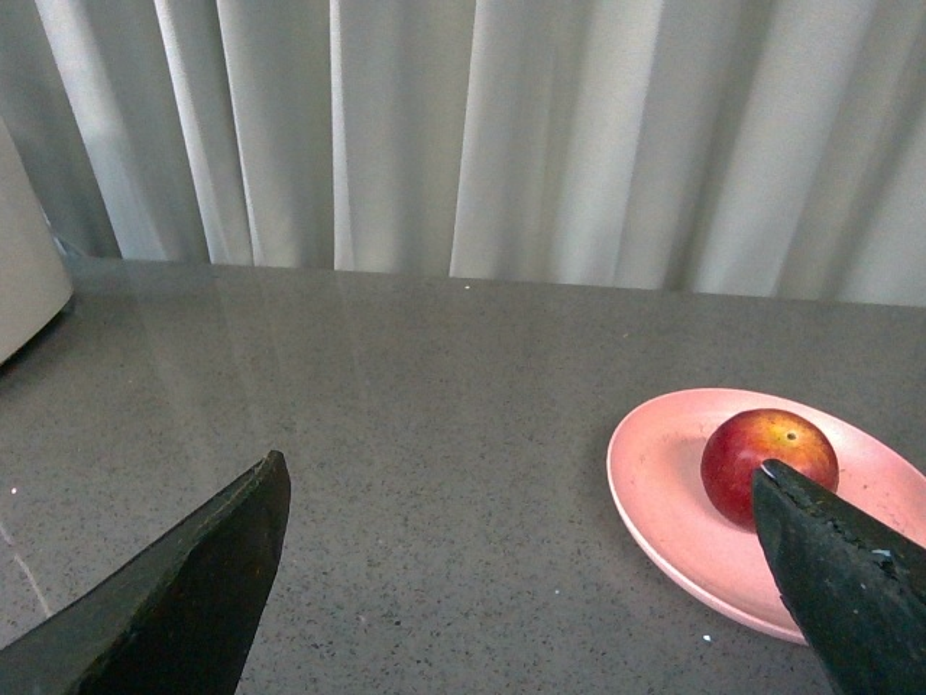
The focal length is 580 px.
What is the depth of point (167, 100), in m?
0.673
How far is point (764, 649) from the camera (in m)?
0.321
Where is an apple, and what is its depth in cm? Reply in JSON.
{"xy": [757, 435], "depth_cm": 36.3}
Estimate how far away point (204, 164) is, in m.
0.677
